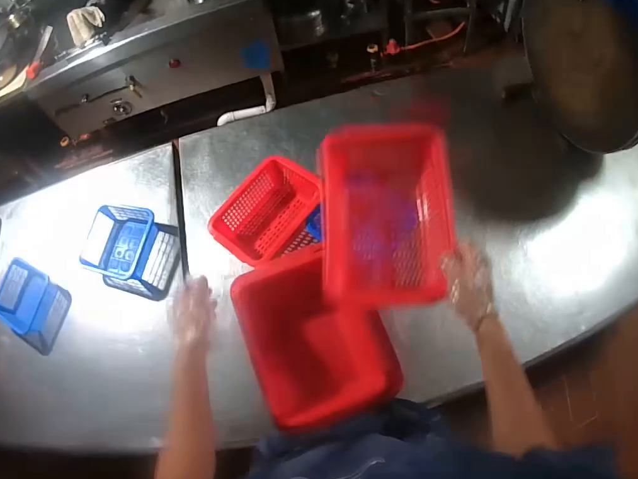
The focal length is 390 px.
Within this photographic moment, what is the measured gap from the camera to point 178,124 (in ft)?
5.988

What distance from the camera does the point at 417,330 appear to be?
738 millimetres

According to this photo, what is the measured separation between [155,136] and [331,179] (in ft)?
5.224

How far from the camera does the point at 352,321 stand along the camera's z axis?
2.042 ft

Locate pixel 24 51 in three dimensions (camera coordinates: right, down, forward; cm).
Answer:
(-136.6, -90.1, 127.3)

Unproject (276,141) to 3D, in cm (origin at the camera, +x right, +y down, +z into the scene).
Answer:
(-10.4, -24.9, 95.4)

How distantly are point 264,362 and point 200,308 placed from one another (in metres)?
0.143

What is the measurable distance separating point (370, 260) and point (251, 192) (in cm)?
33.7

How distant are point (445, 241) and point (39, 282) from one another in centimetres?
95.0

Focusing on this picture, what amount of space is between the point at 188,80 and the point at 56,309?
1.184 m

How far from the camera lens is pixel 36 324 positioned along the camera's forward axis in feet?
2.567

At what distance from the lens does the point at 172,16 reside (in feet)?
4.333

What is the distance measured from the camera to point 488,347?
45.5 cm

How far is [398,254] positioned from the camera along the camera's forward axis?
24.55 inches

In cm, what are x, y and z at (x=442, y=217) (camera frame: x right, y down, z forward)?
(18.4, -3.0, 54.8)

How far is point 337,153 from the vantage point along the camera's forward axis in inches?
23.53

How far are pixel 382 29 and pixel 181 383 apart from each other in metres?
1.911

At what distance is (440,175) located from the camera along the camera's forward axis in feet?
1.830
